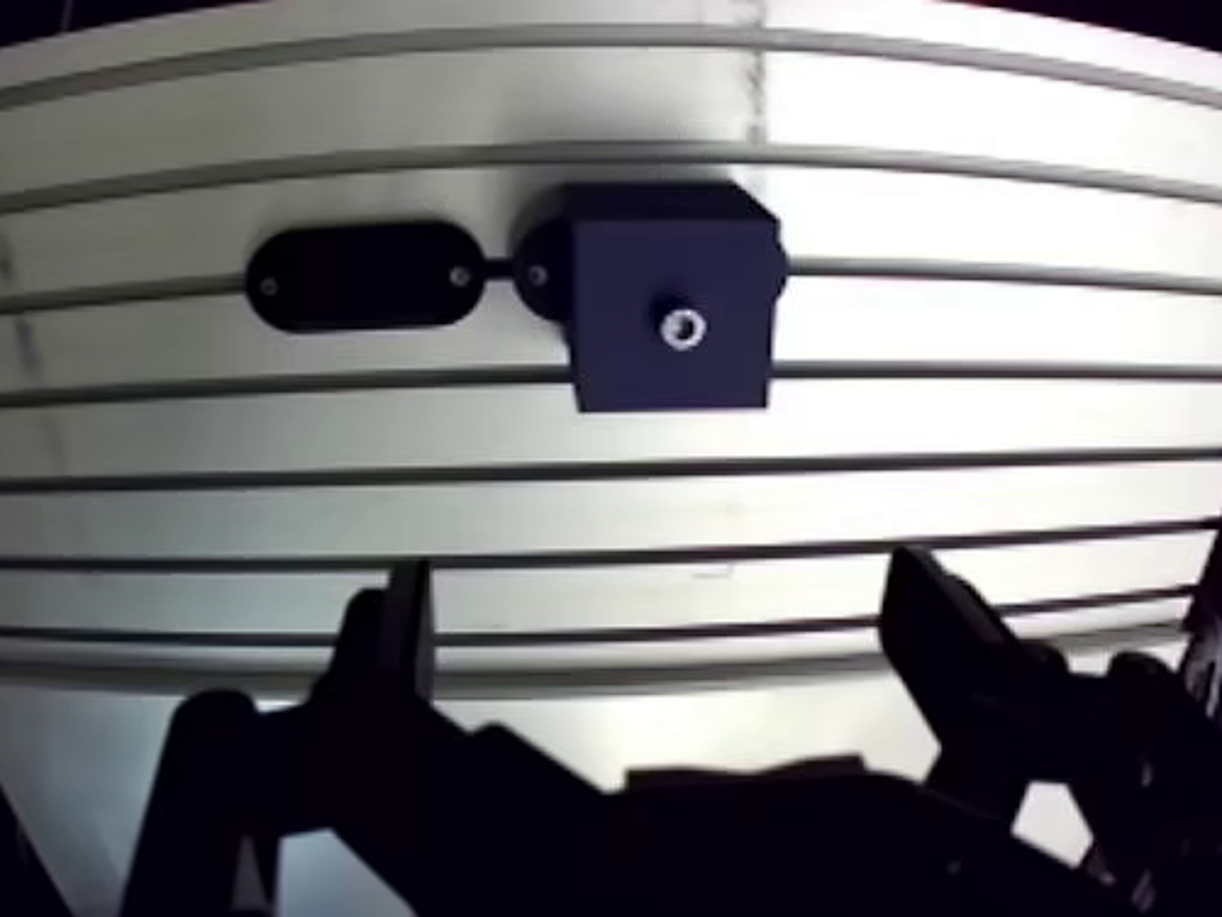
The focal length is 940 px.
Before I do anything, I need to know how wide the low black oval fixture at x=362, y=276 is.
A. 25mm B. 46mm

B.

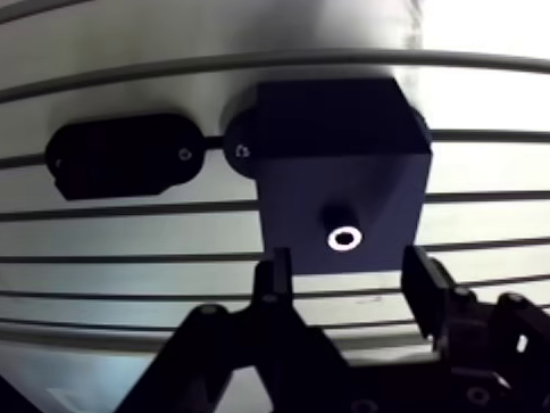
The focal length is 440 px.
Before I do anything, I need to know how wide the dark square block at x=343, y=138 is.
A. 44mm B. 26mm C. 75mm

C.

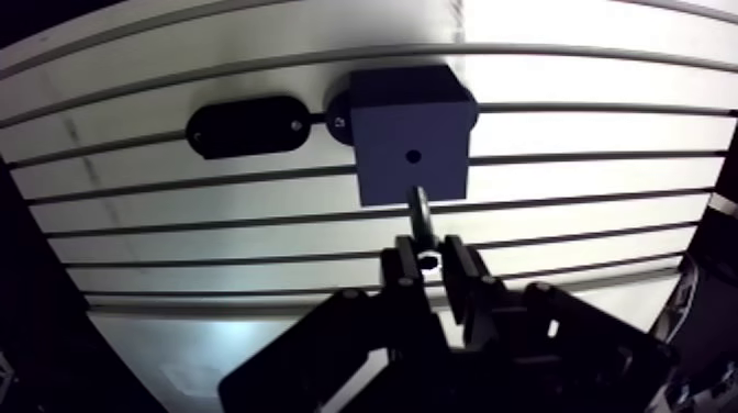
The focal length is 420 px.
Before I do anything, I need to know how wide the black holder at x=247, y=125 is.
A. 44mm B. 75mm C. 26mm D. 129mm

A.

